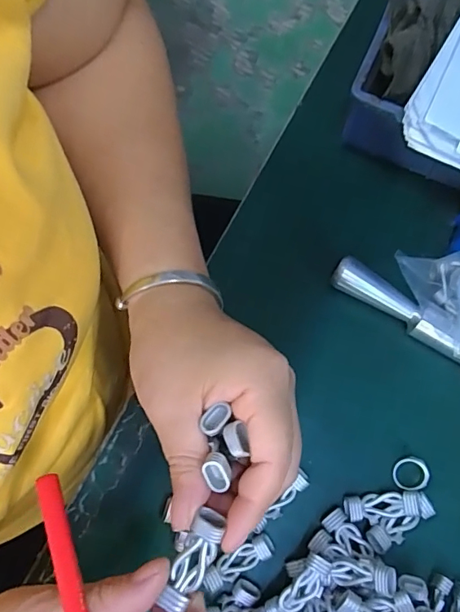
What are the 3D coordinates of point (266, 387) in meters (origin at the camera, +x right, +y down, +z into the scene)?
(0.016, 0.035, 0.188)

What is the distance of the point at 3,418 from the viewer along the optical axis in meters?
0.202

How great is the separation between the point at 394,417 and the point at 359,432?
0.081ft

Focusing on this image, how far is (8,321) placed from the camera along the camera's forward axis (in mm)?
181

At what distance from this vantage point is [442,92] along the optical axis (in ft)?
0.774

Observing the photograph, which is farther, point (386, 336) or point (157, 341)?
point (386, 336)

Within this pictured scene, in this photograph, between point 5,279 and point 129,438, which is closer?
point 5,279

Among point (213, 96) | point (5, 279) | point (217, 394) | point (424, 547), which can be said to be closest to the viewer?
point (5, 279)

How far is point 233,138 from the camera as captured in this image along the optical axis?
1224 millimetres

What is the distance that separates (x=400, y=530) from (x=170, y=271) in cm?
20.4

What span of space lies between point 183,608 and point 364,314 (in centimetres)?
21.0

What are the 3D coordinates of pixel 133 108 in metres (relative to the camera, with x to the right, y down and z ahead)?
(-0.049, -0.100, 0.263)

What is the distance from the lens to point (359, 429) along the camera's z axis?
0.285 metres

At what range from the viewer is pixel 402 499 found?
0.258m

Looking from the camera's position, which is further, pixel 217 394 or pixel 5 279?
pixel 217 394

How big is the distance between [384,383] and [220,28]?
1.302 m

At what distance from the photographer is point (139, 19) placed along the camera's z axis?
0.273 m

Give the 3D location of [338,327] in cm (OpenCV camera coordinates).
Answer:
(7.6, 1.8, 31.5)

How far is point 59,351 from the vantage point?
21.2 centimetres

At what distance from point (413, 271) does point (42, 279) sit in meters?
0.231

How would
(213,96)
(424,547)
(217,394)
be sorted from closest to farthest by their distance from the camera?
(217,394), (424,547), (213,96)

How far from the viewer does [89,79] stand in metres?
0.259
